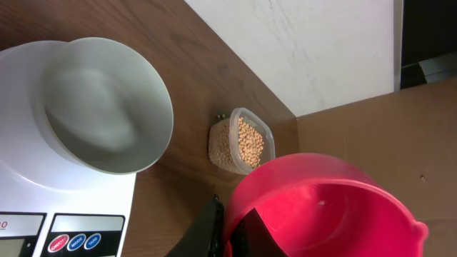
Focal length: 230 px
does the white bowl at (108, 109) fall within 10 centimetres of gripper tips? No.
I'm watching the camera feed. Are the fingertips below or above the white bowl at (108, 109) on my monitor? In the picture, the fingertips are below the white bowl at (108, 109).
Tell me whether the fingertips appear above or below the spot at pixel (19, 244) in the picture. The fingertips appear above the spot at pixel (19, 244) in the picture.
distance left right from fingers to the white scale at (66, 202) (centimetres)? About 14.6 centimetres left.
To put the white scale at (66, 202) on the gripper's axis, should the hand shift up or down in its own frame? It's down.
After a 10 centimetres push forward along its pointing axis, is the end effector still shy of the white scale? No.
